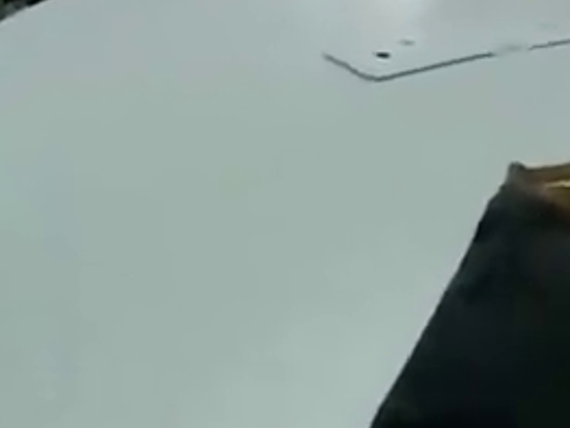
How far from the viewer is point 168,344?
15.9cm

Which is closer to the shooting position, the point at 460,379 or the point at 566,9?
the point at 460,379

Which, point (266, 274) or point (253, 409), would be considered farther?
point (266, 274)

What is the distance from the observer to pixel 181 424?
0.445ft

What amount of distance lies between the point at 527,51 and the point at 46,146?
38.4 centimetres

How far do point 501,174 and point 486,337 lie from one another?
0.349ft

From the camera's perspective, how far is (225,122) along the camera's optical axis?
0.263m

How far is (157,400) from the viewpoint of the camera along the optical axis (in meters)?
0.143

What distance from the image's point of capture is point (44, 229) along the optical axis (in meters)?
0.212

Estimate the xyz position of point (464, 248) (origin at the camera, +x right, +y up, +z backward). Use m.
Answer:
(0.075, -0.013, -0.182)

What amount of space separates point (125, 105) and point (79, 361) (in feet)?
0.627

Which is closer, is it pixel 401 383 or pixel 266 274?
pixel 401 383

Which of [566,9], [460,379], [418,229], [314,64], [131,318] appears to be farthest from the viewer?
[566,9]

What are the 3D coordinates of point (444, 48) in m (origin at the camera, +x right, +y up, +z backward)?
(0.119, 0.136, -0.334)

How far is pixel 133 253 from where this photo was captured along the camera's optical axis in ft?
0.633

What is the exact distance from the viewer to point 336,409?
5.35 inches

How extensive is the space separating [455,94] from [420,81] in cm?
2.6

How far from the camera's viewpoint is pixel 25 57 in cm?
42.2

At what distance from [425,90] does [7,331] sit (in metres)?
0.271

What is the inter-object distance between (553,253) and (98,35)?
17.54 inches

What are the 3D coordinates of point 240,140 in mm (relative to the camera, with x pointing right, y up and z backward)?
(-25, 41, -248)

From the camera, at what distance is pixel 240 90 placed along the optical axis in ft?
0.958

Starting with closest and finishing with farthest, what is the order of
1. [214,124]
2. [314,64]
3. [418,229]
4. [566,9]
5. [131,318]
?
[131,318] → [418,229] → [214,124] → [314,64] → [566,9]
